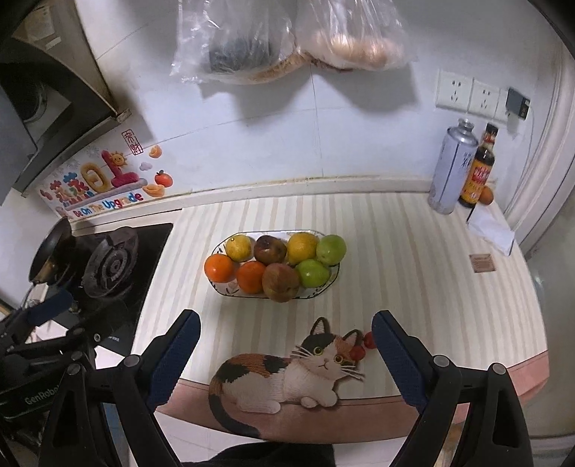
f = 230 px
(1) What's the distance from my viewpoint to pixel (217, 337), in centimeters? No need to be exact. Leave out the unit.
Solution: 41
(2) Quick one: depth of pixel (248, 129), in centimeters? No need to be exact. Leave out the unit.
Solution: 48
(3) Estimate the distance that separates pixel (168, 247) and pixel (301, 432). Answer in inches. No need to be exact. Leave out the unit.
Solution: 21
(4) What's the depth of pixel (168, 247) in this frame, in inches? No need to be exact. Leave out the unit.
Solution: 23
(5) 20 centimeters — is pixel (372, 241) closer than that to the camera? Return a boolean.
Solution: False
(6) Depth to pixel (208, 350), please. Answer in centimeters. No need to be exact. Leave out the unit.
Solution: 39
